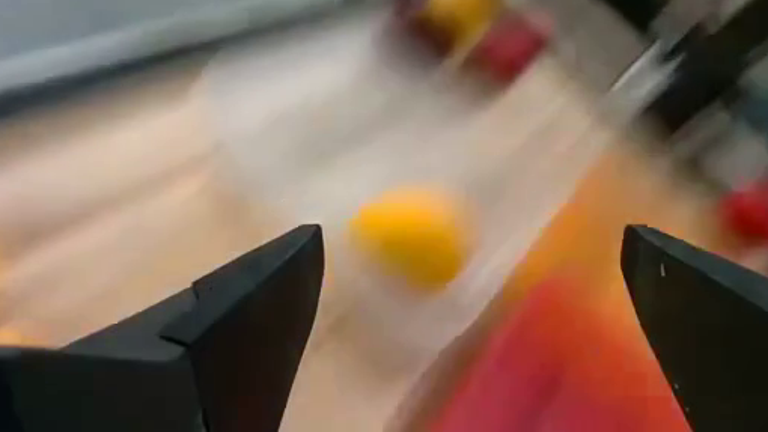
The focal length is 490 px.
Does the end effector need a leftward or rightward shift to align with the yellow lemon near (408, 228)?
To reach the yellow lemon near (408, 228), the hand has to go left.
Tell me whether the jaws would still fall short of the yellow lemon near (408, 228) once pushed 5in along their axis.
yes
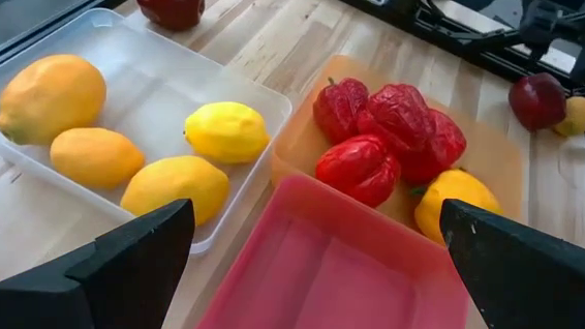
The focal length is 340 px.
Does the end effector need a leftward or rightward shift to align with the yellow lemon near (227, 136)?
To reach the yellow lemon near (227, 136), the hand has to go left.
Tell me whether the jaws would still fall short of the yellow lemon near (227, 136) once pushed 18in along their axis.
no
